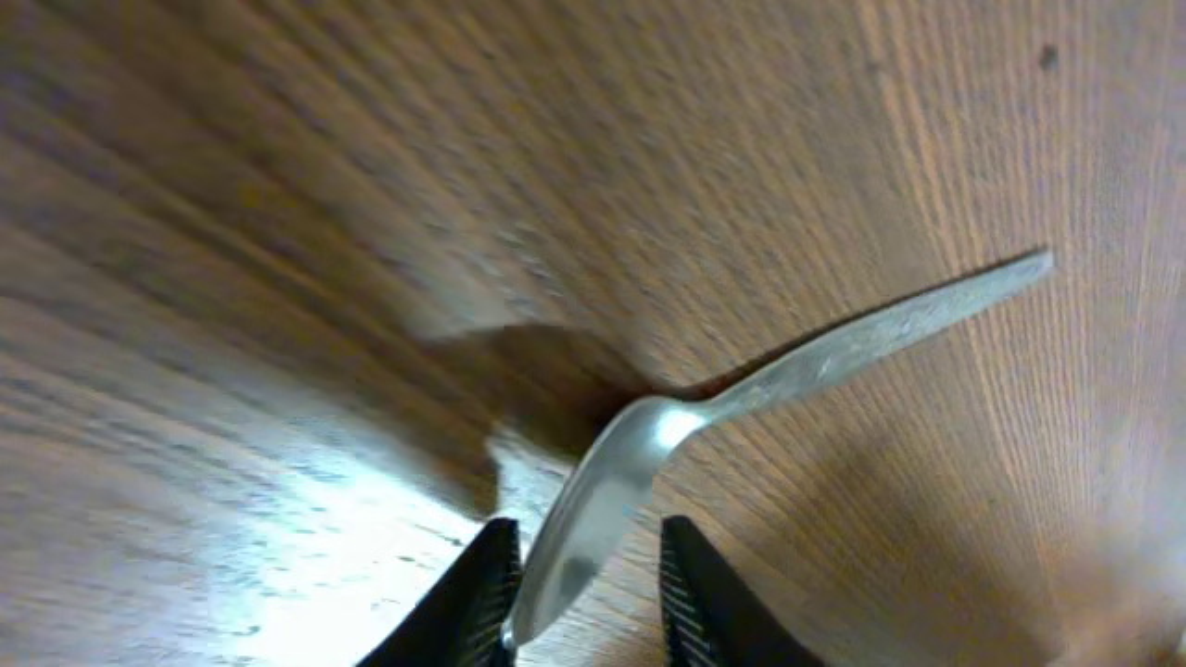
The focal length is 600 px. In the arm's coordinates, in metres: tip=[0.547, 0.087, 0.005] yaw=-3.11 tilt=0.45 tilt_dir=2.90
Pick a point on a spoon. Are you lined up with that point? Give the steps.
Spoon: pixel (606, 488)
Going straight down, the gripper lands at: (567, 507)
Error right in the image: about 0.008 m
Error up in the image: about 0.002 m
Image right, in the arm's axes = (cos(yaw), sin(yaw)) = (cos(-3.11), sin(-3.11)) = (-1.000, -0.032)
Image up, in the arm's axes = (-sin(yaw), cos(yaw)) = (0.032, -1.000)
Move = error right * image right + error up * image up = 0.008 * (-1.000, -0.032) + 0.002 * (0.032, -1.000) = (-0.008, -0.002) m
Target = tip + move = (0.547, 0.087) + (-0.008, -0.002) = (0.539, 0.085) m
Distance to move = sqrt((-0.008)^2 + (-0.002)^2) = 0.008 m
Lined up (within 0.02 m)? 0.008 < 0.02, so yes
